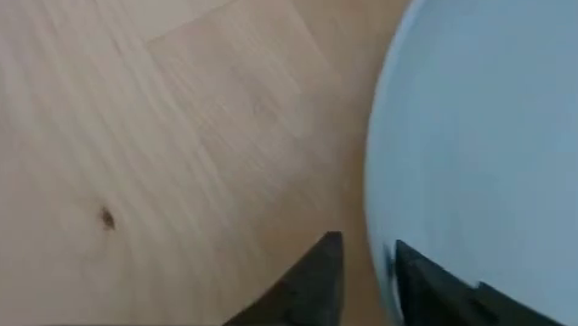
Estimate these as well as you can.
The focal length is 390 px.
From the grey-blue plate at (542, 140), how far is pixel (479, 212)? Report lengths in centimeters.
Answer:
~3.0 cm
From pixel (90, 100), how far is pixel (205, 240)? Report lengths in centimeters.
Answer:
~5.3 cm
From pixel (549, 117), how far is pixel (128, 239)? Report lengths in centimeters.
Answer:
~13.1 cm
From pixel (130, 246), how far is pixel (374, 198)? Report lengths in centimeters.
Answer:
~7.1 cm
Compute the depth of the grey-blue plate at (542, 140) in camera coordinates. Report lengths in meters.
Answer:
~0.113 m
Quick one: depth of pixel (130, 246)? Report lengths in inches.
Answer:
~4.5 in
